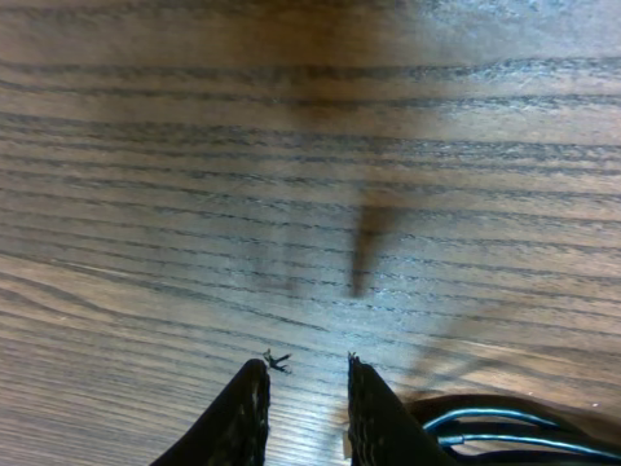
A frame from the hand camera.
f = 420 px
**Question:** From the camera, how far is point (9, 27)? I need it in metres. Tell me briefly.
**Answer:** Close to 0.080 m.

**Question:** What is the distance between the camera and the counter at (285, 154)? I need it in metres. Tell me briefly.
**Answer:** Maybe 0.088 m.

**Question:** camera to point (610, 80) distance pls
I need it in metres. Tell me briefly.
**Answer:** Looks like 0.074 m.

**Question:** Which is nearer to us in this shot, point (71, 78) or point (164, 434)? Answer in a sentence.
**Answer:** Point (71, 78) is closest.

**Question:** I'd like to know the distance between point (192, 233) and the counter at (285, 154). I need it in metres. Answer in a sentence.
**Answer:** My estimate is 0.031 m.

**Question:** I want to know how far point (519, 149) is from the camera. I need it in metres. Answer in a sentence.
**Answer:** It's 0.083 m away.

**Question:** please estimate depth for point (192, 233)
I need it in metres. Answer in a sentence.
**Answer:** It's about 0.101 m away.

